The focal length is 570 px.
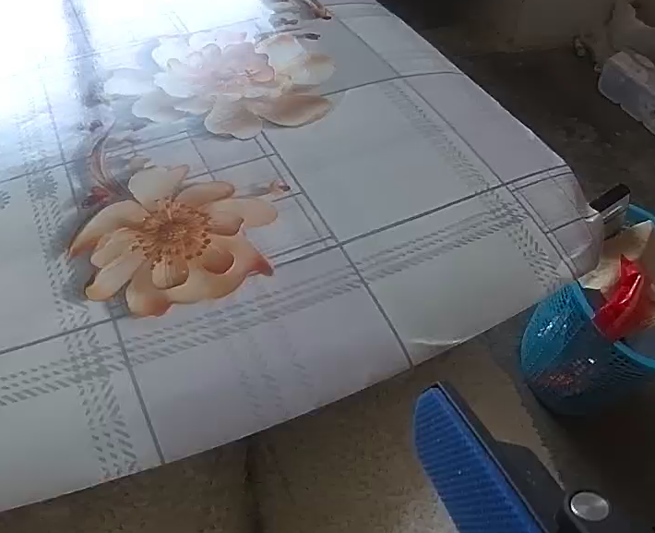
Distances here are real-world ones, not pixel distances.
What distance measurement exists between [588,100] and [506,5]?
1.032ft

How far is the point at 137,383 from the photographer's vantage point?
194 millimetres

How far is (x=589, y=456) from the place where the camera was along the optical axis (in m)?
0.72

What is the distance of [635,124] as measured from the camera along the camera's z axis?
4.101ft

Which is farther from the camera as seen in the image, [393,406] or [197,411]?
[393,406]

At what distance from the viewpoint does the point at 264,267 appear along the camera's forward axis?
0.23 meters

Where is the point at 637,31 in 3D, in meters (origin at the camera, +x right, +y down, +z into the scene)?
(0.874, -0.590, 1.271)

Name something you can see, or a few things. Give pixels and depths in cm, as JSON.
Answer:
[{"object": "floral-clothed counter", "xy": [22, 166], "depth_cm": 24.9}]

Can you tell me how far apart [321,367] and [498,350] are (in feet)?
2.14

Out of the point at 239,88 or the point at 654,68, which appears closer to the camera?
the point at 239,88

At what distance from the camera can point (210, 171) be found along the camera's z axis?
0.26 metres

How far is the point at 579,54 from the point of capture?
4.635 feet

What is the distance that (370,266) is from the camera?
24.2 centimetres

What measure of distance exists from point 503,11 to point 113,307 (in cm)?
141.6

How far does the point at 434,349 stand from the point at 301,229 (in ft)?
0.26

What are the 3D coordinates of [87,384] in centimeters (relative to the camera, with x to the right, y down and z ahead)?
(-8.5, 4.4, 18.9)

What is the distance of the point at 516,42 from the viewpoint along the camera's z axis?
1.35m

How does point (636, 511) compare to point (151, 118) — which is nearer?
point (151, 118)
